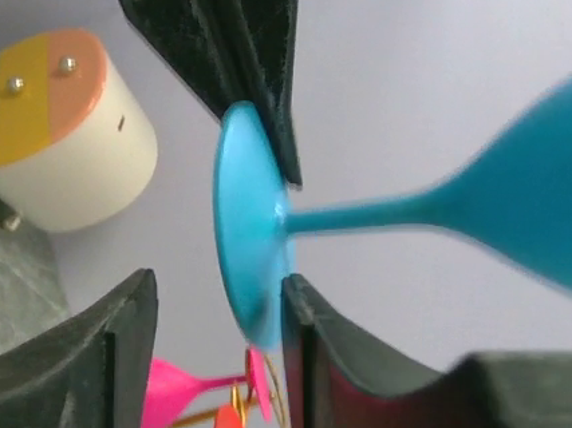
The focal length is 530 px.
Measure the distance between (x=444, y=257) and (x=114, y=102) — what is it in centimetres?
50.9

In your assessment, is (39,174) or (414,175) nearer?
(39,174)

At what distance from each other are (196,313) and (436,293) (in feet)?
1.190

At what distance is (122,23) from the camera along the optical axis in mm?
880

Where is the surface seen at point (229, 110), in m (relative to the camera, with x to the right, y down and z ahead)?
(-0.016, -0.030, 0.152)

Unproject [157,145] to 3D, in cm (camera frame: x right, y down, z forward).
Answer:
(-21.3, -11.4, 85.4)

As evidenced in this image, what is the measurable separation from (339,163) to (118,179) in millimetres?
331

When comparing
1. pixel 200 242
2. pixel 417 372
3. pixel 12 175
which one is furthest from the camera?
pixel 200 242

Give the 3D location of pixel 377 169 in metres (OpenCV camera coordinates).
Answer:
(0.135, -0.067, 0.809)

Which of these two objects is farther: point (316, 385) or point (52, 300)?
point (52, 300)

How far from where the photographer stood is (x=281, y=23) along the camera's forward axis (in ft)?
0.489

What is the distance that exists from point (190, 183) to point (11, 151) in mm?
298

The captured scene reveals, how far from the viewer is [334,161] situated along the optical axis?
81.8cm

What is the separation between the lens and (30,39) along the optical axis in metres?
0.696

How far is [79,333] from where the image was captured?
9.3 cm

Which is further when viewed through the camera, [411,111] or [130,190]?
[411,111]

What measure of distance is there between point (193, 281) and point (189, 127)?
0.250 m

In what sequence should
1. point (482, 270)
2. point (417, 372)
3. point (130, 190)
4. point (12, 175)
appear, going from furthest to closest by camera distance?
1. point (482, 270)
2. point (130, 190)
3. point (12, 175)
4. point (417, 372)

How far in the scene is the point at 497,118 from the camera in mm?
795

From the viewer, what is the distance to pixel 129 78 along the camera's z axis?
2.855ft

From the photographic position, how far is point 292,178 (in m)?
0.175

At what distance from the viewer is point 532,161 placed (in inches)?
4.97
